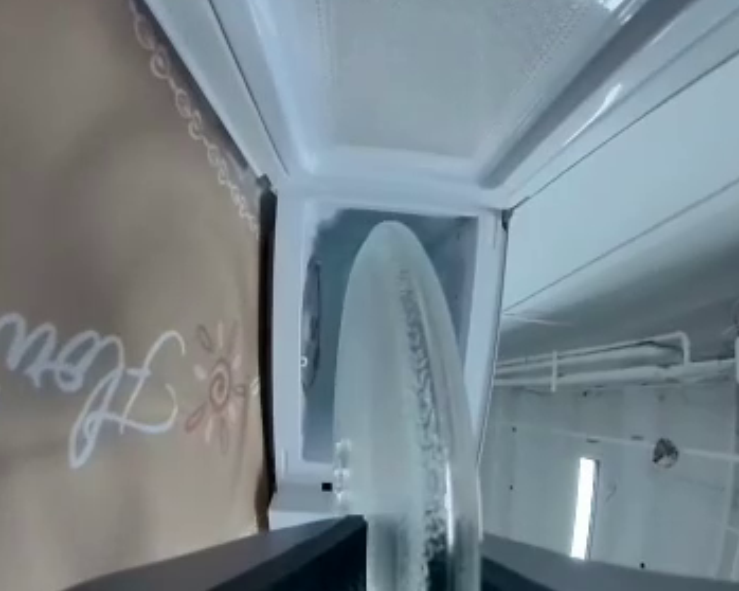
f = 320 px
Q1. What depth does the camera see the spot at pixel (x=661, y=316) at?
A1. ~208.0 centimeters

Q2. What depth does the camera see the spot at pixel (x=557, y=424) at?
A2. ~357.4 centimeters

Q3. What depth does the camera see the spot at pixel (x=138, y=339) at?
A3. ~13.7 centimeters

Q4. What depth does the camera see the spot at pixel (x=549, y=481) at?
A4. ~337.7 centimeters

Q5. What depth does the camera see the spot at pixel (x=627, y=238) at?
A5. ~129.9 centimeters

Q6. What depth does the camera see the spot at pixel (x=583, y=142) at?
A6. ~18.1 centimeters

